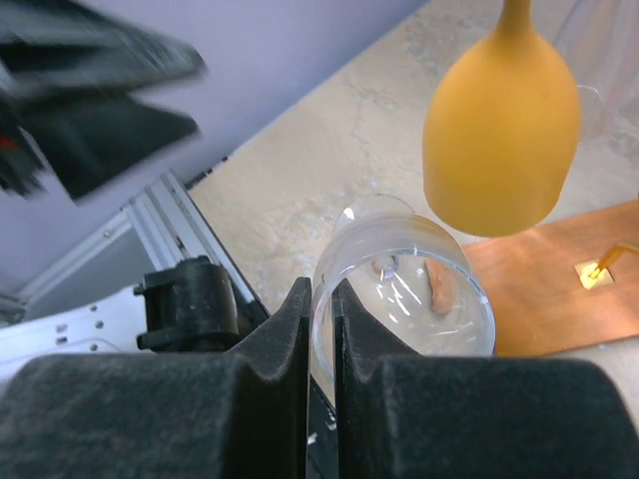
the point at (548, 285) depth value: 365 mm
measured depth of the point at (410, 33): 583 mm
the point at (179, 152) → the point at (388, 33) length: 366 mm
